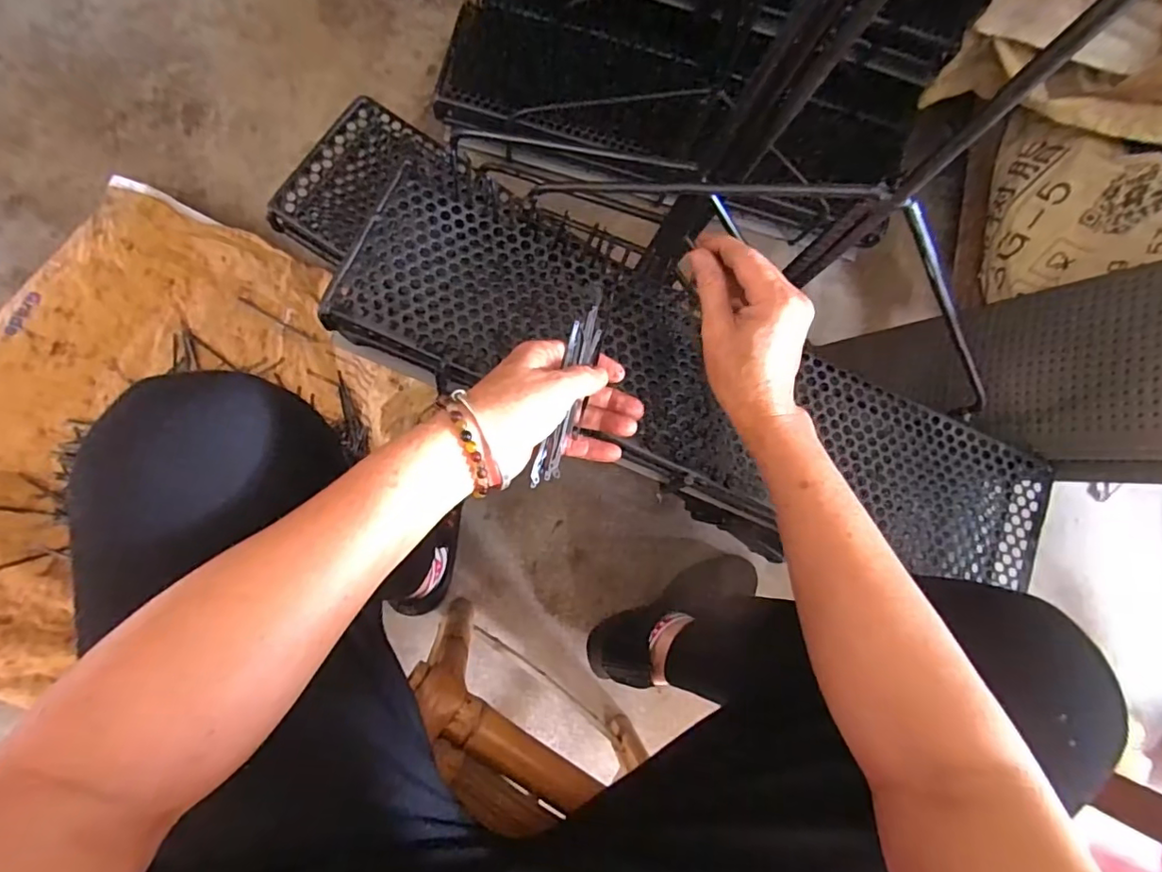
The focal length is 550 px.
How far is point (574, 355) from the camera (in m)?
0.36
